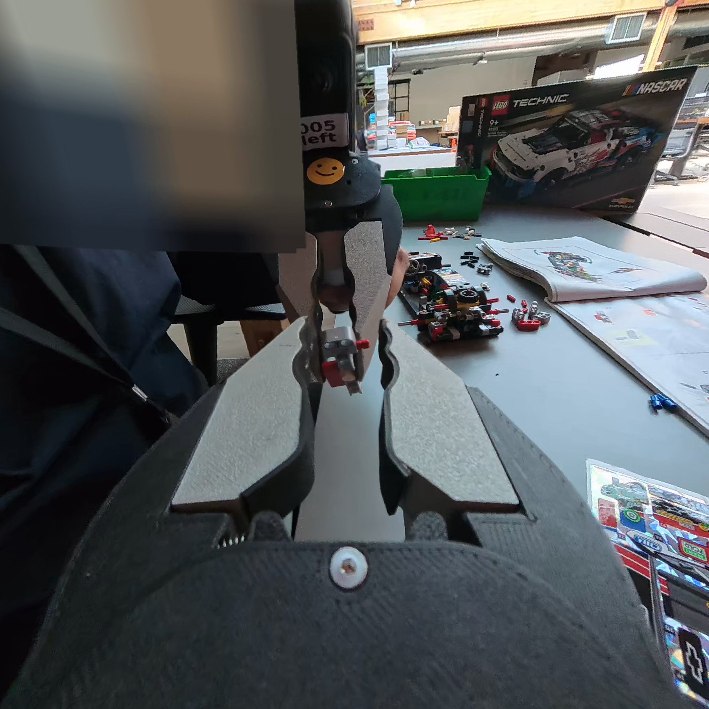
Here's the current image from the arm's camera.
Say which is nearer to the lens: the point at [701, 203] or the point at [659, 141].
the point at [659, 141]
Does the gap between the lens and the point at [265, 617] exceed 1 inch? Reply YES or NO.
YES
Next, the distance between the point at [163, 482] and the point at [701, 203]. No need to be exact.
192 inches
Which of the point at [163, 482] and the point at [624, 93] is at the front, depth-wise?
the point at [163, 482]
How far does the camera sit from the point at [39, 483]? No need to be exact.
8 inches
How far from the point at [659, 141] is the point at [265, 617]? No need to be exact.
41 inches
